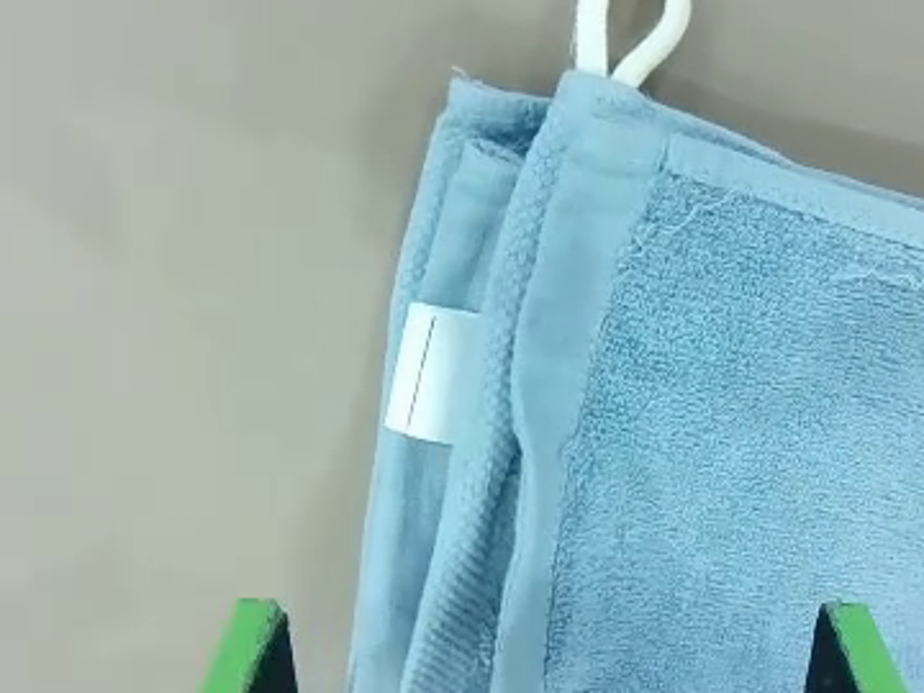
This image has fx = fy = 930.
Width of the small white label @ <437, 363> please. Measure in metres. 0.017 metres
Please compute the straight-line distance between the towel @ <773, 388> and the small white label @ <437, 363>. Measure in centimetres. 7.5 centimetres
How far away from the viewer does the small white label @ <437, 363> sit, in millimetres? 205 millimetres
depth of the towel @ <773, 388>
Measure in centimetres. 20.4 centimetres
